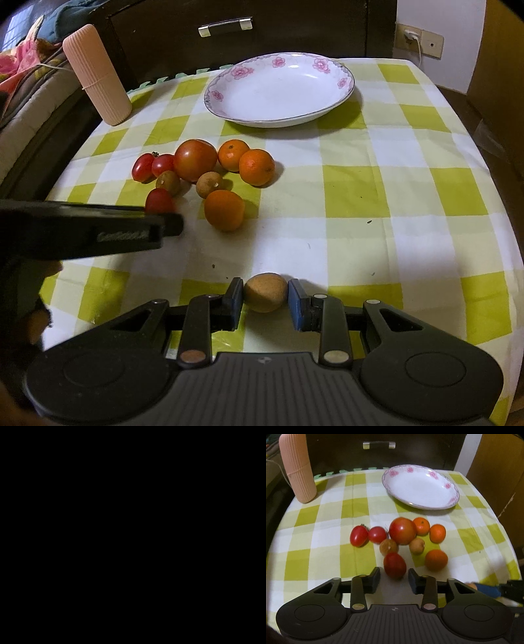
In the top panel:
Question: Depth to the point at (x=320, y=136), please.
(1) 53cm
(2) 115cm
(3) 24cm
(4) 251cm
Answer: (3) 24cm

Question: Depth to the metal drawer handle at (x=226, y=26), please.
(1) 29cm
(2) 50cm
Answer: (1) 29cm

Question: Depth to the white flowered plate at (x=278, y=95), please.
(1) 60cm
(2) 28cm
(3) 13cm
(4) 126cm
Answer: (2) 28cm

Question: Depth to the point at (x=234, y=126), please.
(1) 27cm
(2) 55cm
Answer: (1) 27cm

